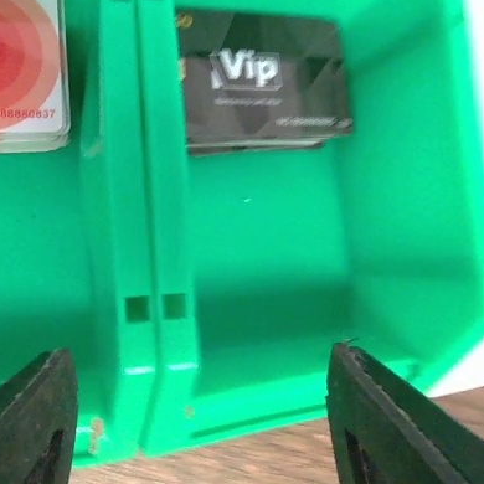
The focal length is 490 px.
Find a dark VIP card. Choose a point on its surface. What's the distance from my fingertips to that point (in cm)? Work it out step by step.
Where the fingertips would meet: pixel (202, 377), depth ≈ 9.5 cm
Dark VIP card: pixel (266, 98), depth ≈ 20.6 cm
Ahead = object depth - fingertip depth = 20.6 - 9.5 = 11.1 cm
Right of the fingertips ≈ 2.8 cm
Down from the fingertips ≈ -7.8 cm
Distance = √(ahead² + right² + down²) = √(11.1² + 2.8² + (-7.8)²) = 13.9 cm
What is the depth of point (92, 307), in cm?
19.6
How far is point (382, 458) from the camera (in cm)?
6.9
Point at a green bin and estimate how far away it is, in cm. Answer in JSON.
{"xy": [294, 309], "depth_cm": 22.3}
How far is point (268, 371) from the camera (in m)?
0.179
